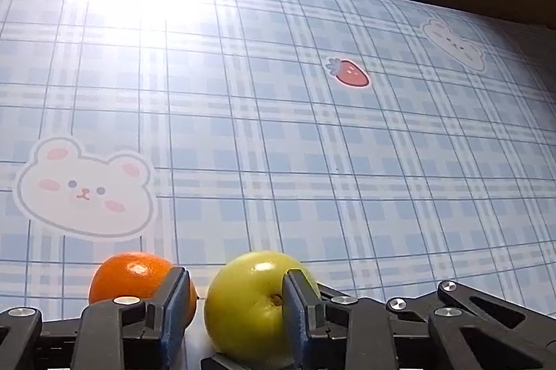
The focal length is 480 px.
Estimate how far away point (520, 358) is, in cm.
6.6
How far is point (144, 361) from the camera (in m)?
0.094
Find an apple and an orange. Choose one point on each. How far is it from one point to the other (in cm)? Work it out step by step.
Apple: at (244, 320), depth ≈ 15.2 cm
Orange: at (127, 274), depth ≈ 16.1 cm
Difference in the image plane ≈ 4.2 cm
Depth difference = 16.1 - 15.2 = 0.9 cm
Distance = √(difference in the image plane² + depth difference²) = √(4.2² + 0.9²) = 4.3 cm
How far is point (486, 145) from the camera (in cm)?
29.7
